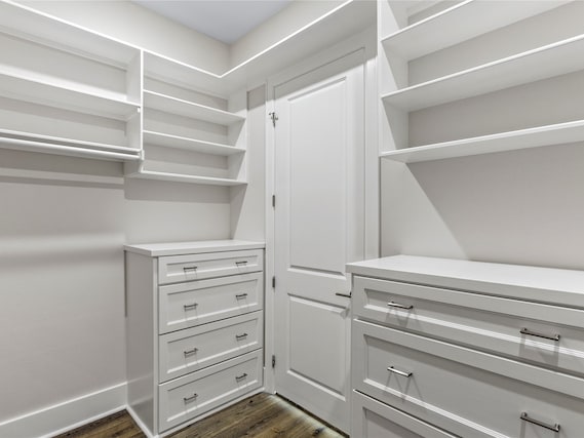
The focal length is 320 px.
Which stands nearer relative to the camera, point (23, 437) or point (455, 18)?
point (455, 18)

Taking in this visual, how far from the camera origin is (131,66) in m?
2.09

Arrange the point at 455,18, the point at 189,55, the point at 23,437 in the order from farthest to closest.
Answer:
the point at 189,55
the point at 23,437
the point at 455,18

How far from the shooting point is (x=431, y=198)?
1.64 meters

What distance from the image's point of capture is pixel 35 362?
183 centimetres

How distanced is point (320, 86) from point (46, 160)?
5.56 ft

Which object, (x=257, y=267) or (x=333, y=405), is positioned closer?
(x=333, y=405)

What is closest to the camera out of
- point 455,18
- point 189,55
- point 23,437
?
point 455,18

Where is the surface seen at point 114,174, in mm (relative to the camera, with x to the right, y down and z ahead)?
(-1179, -292, 2102)

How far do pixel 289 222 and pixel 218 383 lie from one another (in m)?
1.16

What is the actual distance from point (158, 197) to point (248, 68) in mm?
1120

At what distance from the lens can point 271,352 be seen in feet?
7.64

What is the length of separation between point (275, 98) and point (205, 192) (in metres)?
0.91

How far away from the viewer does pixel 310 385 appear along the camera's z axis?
6.84 ft

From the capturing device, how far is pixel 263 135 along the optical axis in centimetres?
243

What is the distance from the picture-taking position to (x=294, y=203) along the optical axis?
7.20 ft

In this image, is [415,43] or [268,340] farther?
[268,340]

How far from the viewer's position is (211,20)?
2.45m

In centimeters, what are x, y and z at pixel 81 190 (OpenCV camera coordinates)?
(-132, -18, 197)

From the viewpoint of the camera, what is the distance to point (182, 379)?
6.31 ft

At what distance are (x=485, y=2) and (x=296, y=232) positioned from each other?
4.85ft

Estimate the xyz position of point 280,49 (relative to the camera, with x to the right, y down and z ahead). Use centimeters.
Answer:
(-7, -105, 202)

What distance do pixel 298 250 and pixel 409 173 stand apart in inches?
33.8
